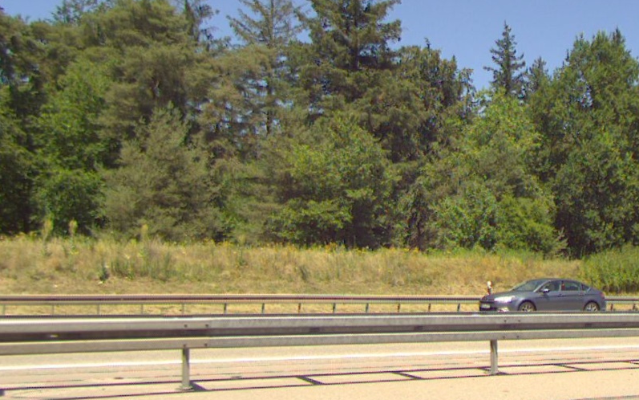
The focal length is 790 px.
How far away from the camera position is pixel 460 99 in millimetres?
67574

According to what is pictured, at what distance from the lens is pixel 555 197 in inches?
2158

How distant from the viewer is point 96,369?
965 centimetres

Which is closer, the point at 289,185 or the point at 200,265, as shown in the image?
the point at 200,265

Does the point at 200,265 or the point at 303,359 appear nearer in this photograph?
the point at 303,359

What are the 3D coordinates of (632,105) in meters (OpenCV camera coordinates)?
(22.75, -6.61, 55.69)

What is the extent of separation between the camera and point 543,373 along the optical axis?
30.8 feet

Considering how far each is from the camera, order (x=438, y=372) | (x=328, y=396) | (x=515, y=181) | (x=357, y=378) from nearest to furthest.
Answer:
1. (x=328, y=396)
2. (x=357, y=378)
3. (x=438, y=372)
4. (x=515, y=181)

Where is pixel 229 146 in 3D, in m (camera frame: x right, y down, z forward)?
(-6.23, -3.57, 57.78)

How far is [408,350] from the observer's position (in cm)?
1203

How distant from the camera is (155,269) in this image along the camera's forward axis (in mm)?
29497

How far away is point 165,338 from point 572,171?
50.4 metres

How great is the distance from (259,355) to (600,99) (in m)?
52.2

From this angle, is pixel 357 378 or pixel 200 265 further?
pixel 200 265

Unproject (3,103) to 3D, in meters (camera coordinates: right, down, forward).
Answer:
(-16.36, -4.76, 43.99)

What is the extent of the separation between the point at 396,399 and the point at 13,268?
75.7ft

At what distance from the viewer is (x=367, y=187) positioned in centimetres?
4178

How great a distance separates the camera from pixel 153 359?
35.5ft

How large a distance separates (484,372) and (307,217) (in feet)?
115

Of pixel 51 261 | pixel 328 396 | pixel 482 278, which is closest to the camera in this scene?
pixel 328 396

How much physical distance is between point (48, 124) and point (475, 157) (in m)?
27.3

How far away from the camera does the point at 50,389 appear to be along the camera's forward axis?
8.09 m

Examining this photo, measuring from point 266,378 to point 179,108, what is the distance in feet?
140
